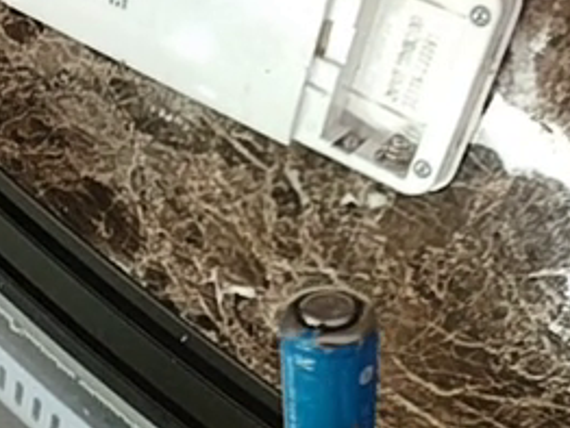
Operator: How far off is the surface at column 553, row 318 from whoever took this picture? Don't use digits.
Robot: Seventeen centimetres
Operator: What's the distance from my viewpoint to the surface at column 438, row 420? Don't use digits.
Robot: Twenty centimetres
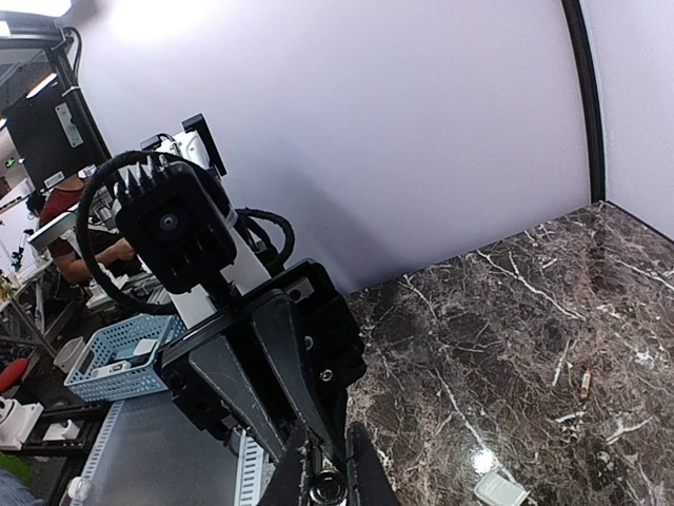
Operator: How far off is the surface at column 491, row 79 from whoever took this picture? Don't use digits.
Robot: Sixty centimetres
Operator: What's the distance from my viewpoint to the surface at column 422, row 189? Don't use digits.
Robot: Sixty-nine centimetres
